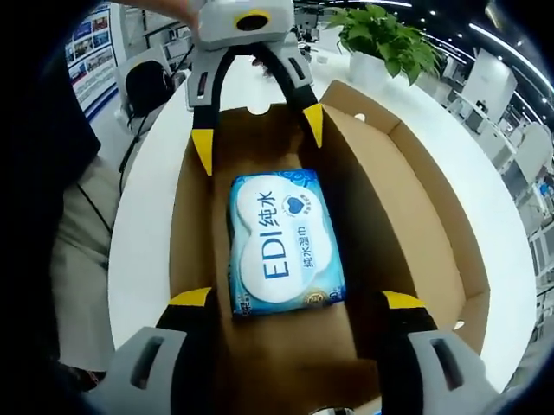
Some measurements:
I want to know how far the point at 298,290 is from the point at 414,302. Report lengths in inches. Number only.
3.1
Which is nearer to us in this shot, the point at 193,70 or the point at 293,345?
point at 193,70
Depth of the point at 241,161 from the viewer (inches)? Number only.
9.7
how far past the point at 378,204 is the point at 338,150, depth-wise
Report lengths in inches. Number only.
1.8
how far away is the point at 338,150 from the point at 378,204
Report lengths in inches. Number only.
3.0
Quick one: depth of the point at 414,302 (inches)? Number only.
3.0
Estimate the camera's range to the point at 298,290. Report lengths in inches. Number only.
4.8
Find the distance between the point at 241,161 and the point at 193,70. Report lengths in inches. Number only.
5.9
